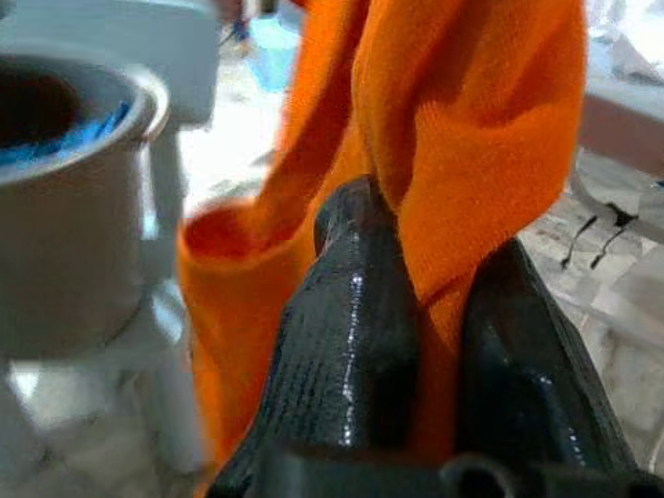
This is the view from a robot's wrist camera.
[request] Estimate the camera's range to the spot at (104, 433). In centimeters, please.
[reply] 97.2 centimeters
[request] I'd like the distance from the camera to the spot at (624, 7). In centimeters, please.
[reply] 48.1 centimeters
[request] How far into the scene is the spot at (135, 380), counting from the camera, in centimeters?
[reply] 103.9 centimeters
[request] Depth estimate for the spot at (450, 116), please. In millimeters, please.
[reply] 63 millimeters
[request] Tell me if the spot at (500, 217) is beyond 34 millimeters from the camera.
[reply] Yes
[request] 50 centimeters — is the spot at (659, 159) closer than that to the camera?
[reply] Yes
